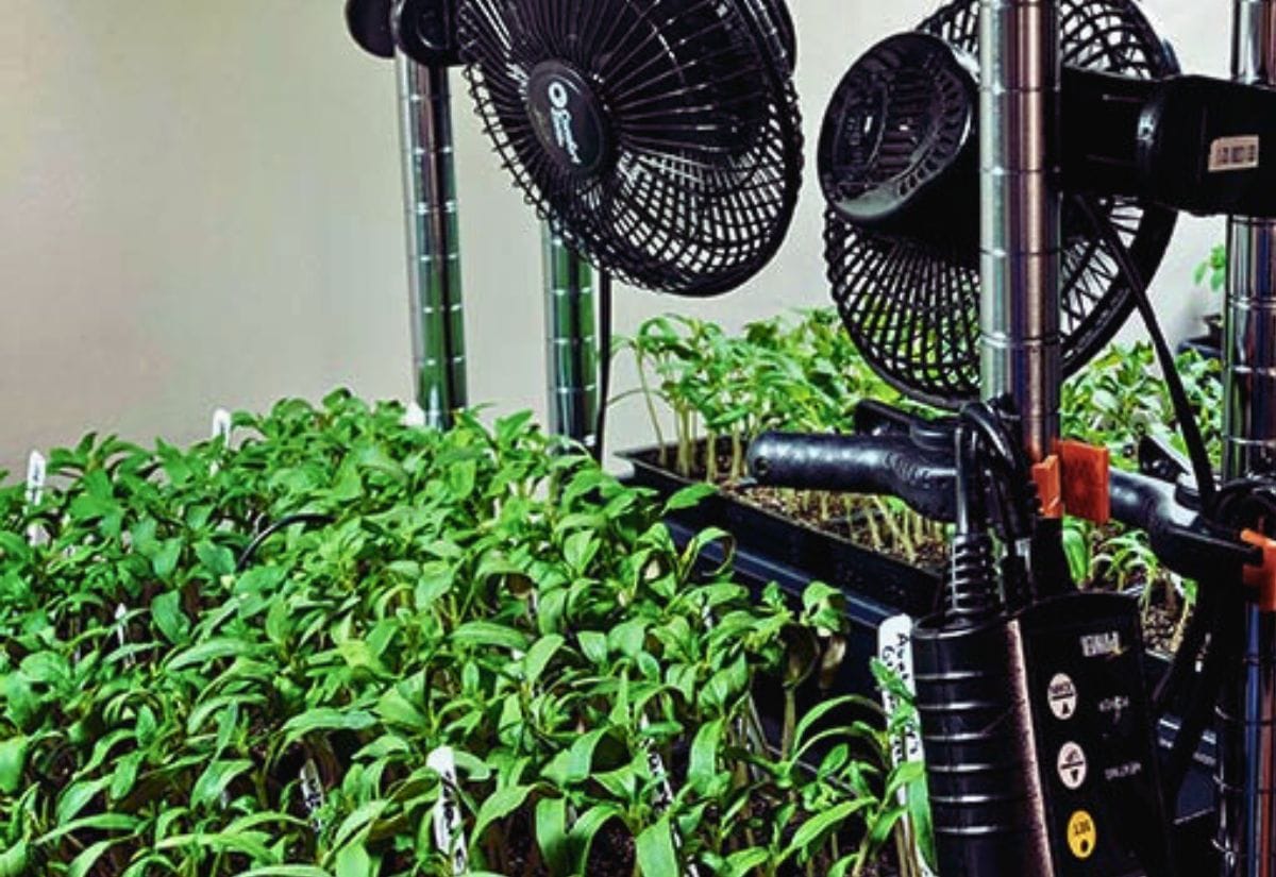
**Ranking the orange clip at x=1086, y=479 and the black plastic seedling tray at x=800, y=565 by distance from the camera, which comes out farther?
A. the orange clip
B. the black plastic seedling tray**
B. the black plastic seedling tray

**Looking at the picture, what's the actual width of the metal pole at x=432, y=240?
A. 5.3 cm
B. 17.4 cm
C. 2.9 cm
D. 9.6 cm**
C. 2.9 cm

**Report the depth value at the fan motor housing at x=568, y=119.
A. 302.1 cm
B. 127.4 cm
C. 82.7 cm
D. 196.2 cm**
B. 127.4 cm

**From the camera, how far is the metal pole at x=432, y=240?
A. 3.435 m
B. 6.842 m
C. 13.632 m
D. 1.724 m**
D. 1.724 m

